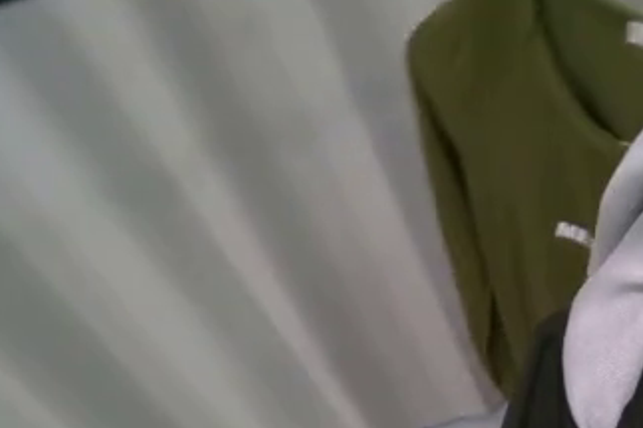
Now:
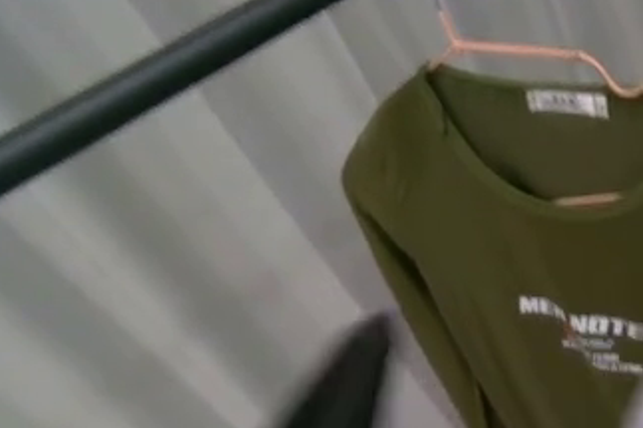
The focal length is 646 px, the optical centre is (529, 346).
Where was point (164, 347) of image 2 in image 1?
[179, 164]
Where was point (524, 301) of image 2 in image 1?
[563, 226]
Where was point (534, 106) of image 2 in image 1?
[632, 38]
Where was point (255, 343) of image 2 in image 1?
[273, 184]
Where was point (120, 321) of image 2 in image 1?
[140, 125]
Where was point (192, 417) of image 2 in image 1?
[193, 241]
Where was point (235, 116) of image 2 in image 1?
out of view
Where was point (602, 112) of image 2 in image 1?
out of view
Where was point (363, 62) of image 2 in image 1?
out of view
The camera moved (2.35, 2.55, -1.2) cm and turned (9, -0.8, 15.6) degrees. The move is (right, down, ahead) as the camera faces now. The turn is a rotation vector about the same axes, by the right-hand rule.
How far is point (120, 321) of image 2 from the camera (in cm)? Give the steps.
Match in image 1: (140, 125)
Lens distortion: too large to triangulate
Depth by eye ≈ 95.9 cm
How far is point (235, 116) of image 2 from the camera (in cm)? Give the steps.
Match in image 1: out of view, so can't triangulate
Depth by eye ≈ 93.8 cm
